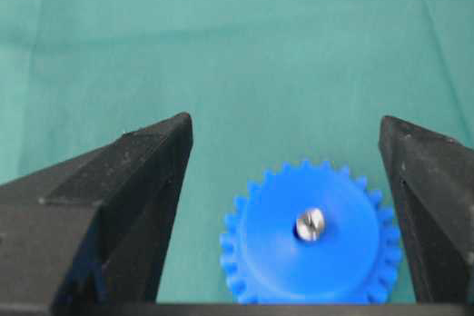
- the shaft depth from viewpoint: 24 cm
- measured distance the shaft seen at (309, 225) to the gear seen at (311, 249): 1 cm
- the gear camera distance: 24 cm
